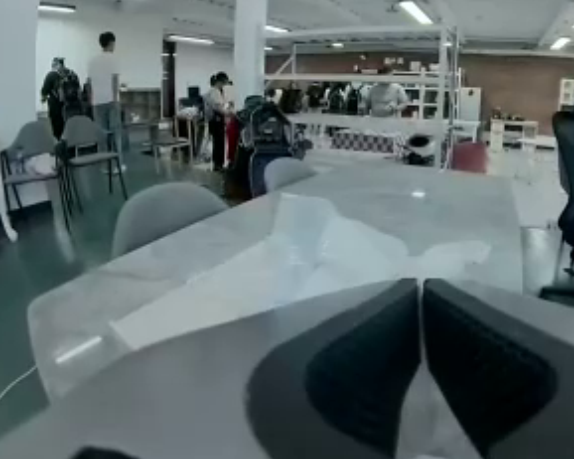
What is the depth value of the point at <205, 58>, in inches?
196.3in, roughly.

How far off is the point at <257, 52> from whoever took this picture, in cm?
That's 288.7cm.

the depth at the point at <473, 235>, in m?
It's 0.572m away.

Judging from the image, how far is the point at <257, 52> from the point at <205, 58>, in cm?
roughly 263.7cm

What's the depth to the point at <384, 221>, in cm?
The point at <384, 221> sits about 70.1cm away.

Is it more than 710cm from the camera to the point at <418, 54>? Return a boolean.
False

